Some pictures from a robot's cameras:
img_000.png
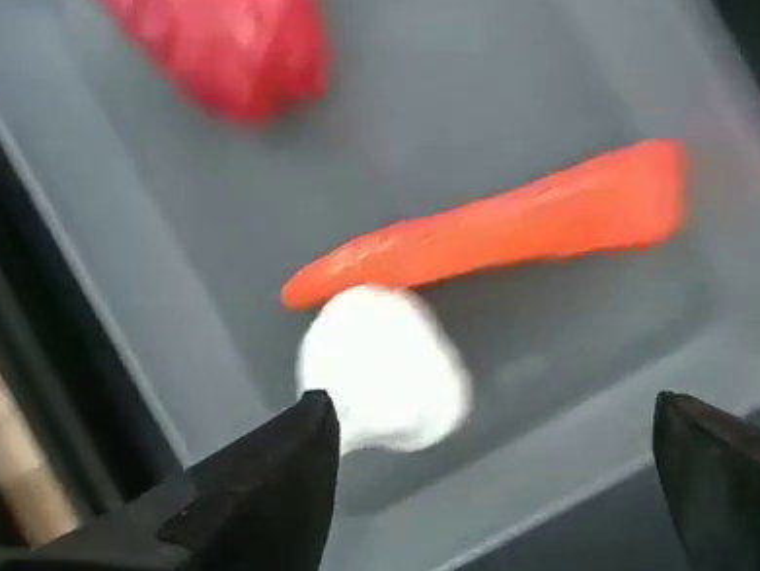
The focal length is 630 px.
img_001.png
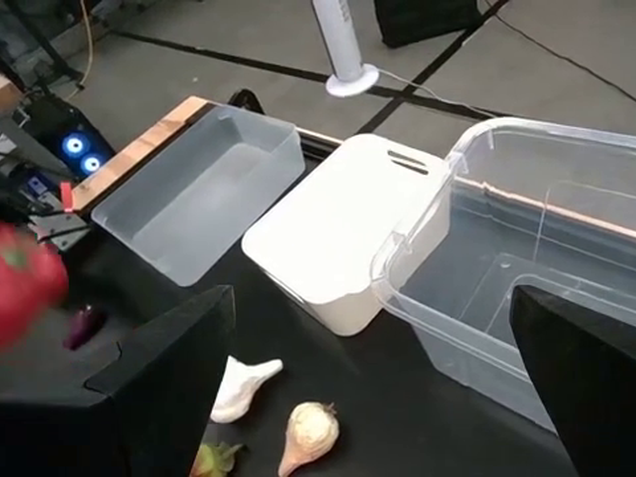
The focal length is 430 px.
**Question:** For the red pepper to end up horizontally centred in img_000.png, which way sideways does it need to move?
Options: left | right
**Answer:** right

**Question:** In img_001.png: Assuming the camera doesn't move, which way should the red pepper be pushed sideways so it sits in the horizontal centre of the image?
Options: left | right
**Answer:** right

